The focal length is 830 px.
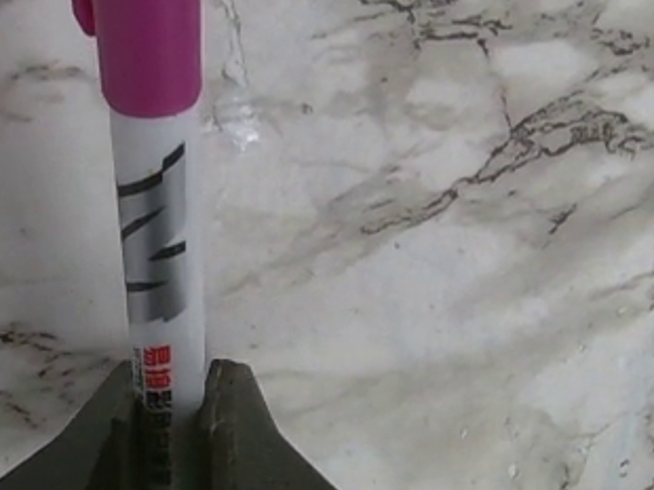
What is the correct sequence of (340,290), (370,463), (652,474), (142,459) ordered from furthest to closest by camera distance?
(652,474), (370,463), (340,290), (142,459)

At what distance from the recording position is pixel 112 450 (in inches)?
3.82

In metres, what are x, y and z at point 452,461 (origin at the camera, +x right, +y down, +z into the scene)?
(0.029, 0.051, 0.198)

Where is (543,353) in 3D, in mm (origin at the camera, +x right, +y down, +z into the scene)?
(49, 25, 197)

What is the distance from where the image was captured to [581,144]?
17.6cm

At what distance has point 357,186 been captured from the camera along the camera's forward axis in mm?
154

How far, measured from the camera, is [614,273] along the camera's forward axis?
197mm

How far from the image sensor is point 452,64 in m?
0.15

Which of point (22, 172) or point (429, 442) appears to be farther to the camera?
point (429, 442)

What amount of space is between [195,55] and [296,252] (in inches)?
2.81

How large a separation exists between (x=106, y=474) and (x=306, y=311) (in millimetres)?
74

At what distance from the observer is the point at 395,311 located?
0.560ft

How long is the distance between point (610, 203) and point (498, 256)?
29 mm

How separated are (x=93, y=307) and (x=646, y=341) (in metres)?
0.14

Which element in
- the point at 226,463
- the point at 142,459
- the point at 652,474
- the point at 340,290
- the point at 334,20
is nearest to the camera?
the point at 226,463

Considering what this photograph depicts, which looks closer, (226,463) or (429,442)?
(226,463)

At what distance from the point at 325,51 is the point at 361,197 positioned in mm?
29

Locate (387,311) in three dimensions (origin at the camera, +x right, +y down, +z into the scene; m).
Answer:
(0.012, 0.014, 0.170)

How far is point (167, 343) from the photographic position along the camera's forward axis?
10.5 centimetres

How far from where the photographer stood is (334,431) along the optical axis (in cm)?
17.6

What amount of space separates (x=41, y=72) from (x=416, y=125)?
2.69 inches

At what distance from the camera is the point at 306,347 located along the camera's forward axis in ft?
0.54

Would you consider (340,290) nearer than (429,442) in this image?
Yes
